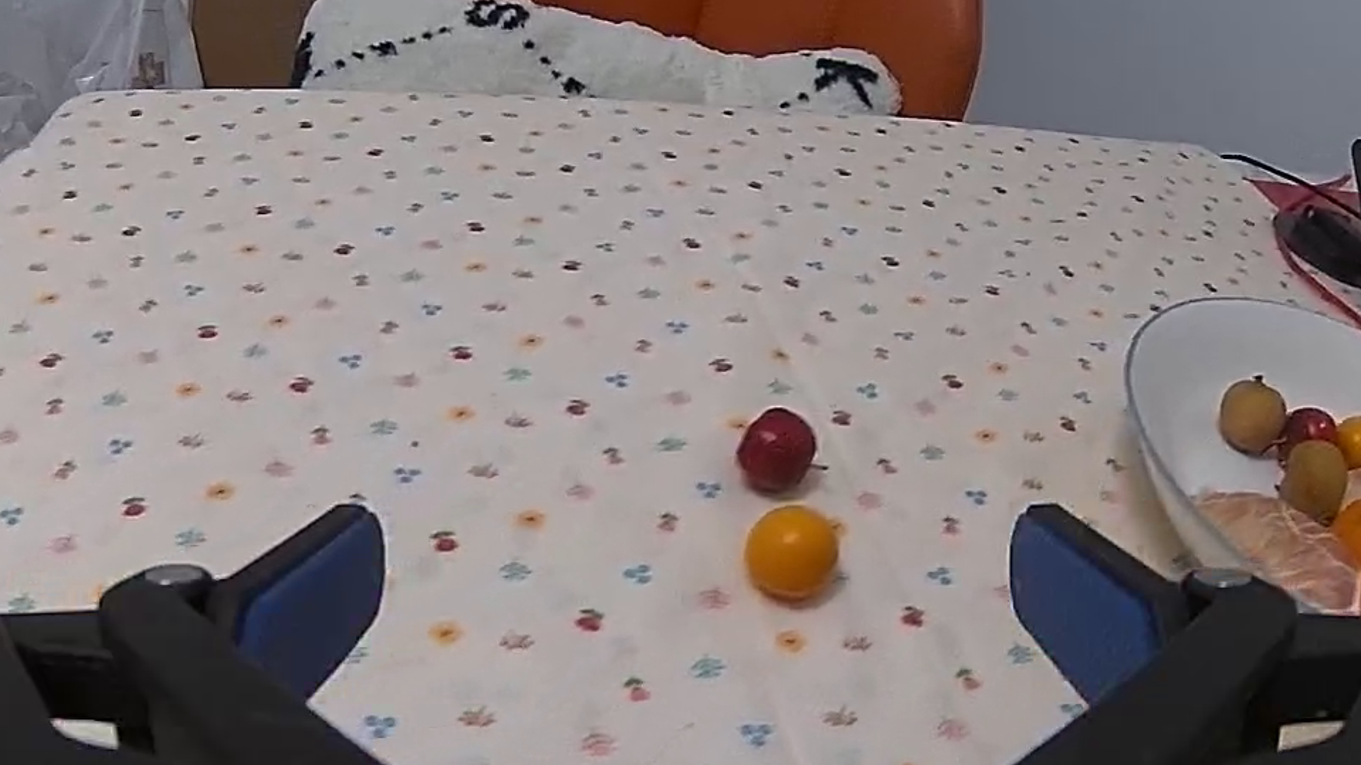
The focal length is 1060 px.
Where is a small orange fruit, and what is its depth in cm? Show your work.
Location: (795, 545)
Edges: (766, 593), (816, 511)
Apparent size = sqrt((816 - 766)^2 + (593 - 511)^2) = 96 px
Actual size: about 2.6 cm
Distance from the camera = focal length * actual size / apparent size = 1060 * 2.6 / 96 = 28.7 cm
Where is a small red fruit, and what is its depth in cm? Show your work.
Location: (779, 443)
Edges: (745, 481), (805, 421)
Apparent size = sqrt((805 - 745)^2 + (481 - 421)^2) = 85 px
Actual size: about 2.5 cm
Distance from the camera = focal length * actual size / apparent size = 1060 * 2.5 / 85 = 31.2 cm
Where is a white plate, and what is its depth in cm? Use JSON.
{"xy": [1189, 352], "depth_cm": 37.1}
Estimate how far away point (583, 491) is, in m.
0.301
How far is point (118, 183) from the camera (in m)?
0.402
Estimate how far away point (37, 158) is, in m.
0.408
